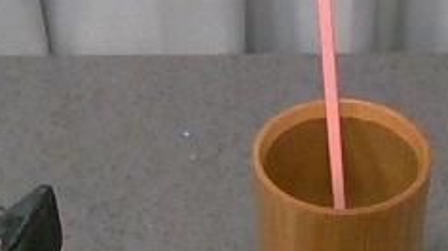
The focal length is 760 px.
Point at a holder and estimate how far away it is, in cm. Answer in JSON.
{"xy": [342, 244], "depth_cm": 32.8}
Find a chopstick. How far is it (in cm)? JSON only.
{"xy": [327, 48], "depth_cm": 37.7}
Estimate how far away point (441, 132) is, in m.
0.579
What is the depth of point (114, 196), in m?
0.513
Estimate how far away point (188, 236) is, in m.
0.482
